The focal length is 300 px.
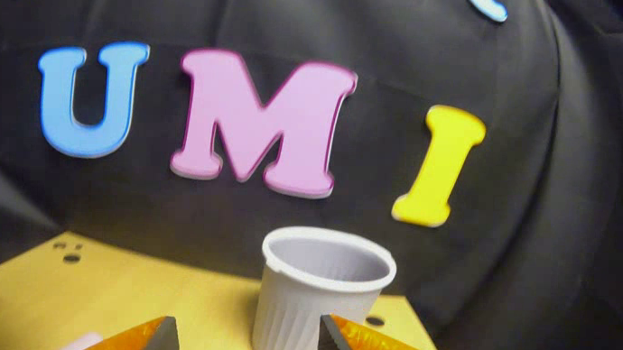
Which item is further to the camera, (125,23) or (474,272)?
(474,272)

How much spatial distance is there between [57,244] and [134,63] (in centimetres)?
62.8

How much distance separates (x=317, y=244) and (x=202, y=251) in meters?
0.299

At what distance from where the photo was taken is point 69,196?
58.0 centimetres

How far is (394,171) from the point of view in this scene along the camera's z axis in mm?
617

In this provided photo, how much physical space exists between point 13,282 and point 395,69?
1.012 metres

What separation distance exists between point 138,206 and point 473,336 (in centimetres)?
100.2

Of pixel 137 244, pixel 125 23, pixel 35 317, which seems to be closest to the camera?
pixel 35 317

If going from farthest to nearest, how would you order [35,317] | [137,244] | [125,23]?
[137,244], [125,23], [35,317]

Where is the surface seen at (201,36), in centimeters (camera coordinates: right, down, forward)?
(-21.3, -34.0, 51.7)

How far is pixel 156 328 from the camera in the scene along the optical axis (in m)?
0.105

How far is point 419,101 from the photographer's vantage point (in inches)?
22.79

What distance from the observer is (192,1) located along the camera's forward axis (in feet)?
1.606

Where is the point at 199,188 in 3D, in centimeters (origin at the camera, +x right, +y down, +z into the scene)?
(-24.8, 3.2, 60.4)

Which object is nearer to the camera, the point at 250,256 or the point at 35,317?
the point at 35,317

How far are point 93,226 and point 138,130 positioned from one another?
0.352m

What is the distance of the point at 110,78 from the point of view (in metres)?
0.510

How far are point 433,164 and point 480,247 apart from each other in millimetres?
320

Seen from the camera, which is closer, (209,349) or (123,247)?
(209,349)

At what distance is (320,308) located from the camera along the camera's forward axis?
353mm

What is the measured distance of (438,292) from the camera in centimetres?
71.2

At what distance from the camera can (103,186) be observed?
0.584 m

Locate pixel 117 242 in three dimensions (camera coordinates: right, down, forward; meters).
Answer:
(-0.516, 0.204, 0.632)
